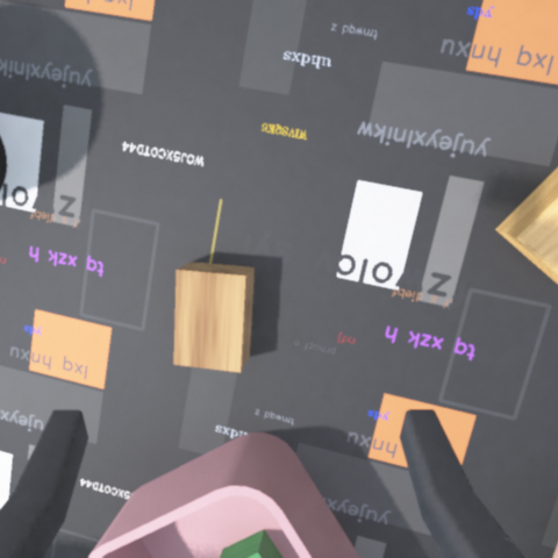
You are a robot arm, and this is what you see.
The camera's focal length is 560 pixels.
From the fingertips, the distance to the block at (213, 315) comes to 12.9 cm.
With the gripper as reference, the spot at (173, 57) sits to the left.
Lining my fingers up with the spot at (234, 520) takes a sideways move of 0.7 cm to the left.
